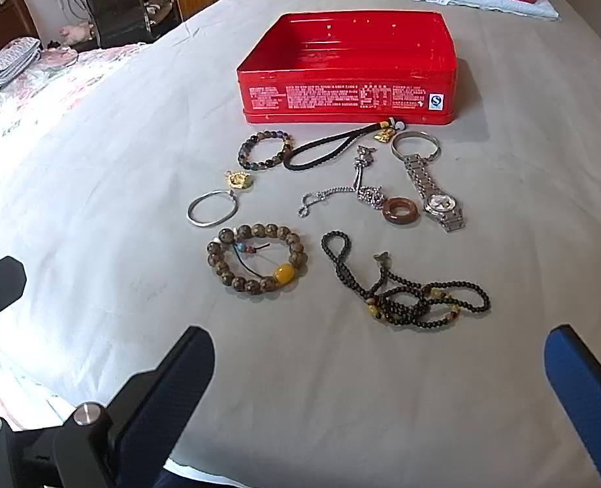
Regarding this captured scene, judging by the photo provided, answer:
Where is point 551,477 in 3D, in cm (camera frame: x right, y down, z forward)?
(13.9, 14.4, 17.4)

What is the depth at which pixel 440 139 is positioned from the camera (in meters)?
0.40

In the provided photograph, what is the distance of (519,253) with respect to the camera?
0.28 metres

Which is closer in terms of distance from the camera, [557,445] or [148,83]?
[557,445]

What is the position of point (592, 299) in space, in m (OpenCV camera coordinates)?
(0.216, 0.046, 0.242)

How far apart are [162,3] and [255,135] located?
8.451 ft

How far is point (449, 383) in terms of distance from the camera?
22.8cm

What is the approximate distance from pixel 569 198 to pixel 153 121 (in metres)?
0.51

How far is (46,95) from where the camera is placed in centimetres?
161.0

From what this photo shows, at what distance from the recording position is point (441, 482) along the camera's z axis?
0.629ft

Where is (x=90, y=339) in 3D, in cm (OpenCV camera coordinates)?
(-17.6, 7.8, 29.2)

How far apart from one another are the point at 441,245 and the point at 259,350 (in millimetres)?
161

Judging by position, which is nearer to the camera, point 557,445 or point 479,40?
point 557,445

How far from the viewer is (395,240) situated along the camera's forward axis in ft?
1.03

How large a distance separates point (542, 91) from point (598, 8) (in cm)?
194.2

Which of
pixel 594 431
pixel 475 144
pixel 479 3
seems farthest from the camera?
pixel 479 3

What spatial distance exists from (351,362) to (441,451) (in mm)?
81

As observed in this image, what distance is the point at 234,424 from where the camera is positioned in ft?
0.77

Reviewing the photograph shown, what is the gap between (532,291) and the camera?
0.26 metres

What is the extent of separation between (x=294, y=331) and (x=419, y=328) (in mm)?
85

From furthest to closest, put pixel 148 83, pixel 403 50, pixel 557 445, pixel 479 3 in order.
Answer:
pixel 479 3 > pixel 148 83 > pixel 403 50 > pixel 557 445

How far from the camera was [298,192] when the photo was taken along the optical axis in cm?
36.7

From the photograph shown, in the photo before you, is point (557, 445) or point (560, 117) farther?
point (560, 117)
